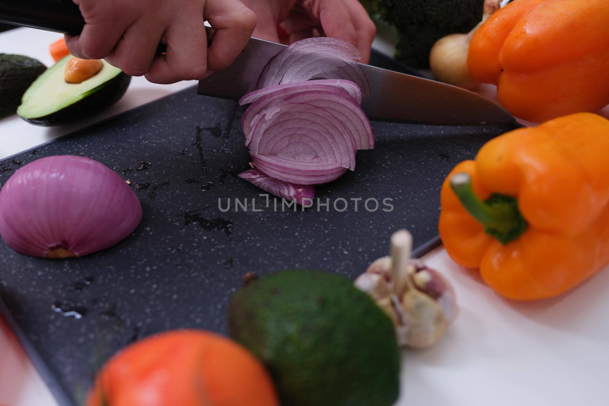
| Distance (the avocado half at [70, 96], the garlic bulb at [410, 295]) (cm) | 26.2 |
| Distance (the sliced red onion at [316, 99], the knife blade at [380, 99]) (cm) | 5.9 |
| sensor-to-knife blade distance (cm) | 42.0 |
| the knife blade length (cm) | 20.4 |
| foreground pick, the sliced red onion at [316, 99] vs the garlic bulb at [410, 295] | garlic bulb |
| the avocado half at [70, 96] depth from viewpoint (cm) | 42.1 |
